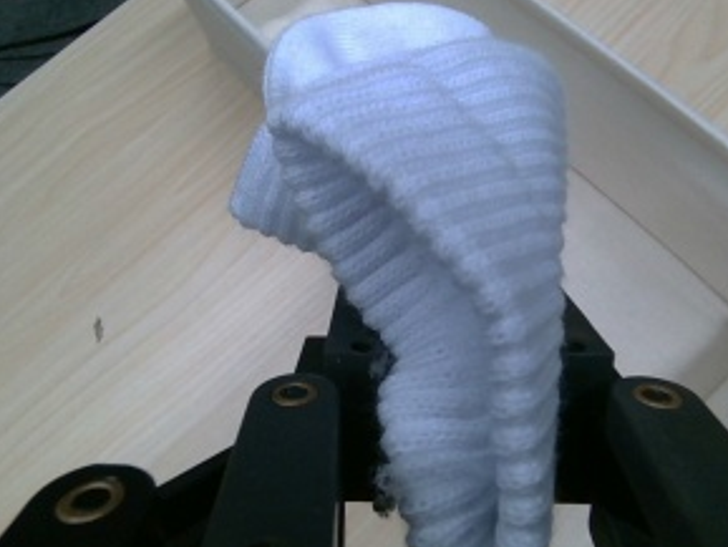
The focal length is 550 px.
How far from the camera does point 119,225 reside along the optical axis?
371 mm

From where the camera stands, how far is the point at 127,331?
0.343 meters

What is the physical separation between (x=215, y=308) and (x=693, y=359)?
269 mm

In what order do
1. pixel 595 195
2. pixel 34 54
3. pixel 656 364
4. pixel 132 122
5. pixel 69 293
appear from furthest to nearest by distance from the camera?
pixel 34 54 > pixel 132 122 > pixel 69 293 > pixel 595 195 > pixel 656 364

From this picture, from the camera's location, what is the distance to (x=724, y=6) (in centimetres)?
34.1

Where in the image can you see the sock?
(429, 270)

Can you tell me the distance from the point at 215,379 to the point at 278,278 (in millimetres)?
69

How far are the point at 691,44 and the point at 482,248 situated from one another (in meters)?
0.358

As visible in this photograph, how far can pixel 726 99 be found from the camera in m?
0.319

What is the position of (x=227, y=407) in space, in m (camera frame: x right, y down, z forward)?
(-0.077, 0.076, 0.316)

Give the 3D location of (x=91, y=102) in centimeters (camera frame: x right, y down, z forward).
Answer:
(-19.8, -12.5, 41.3)

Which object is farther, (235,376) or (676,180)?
(235,376)

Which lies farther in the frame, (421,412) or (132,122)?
(132,122)

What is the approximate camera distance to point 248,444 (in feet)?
0.212

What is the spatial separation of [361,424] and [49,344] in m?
0.331

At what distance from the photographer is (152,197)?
373mm

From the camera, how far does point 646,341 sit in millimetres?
278

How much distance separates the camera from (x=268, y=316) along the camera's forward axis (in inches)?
12.97
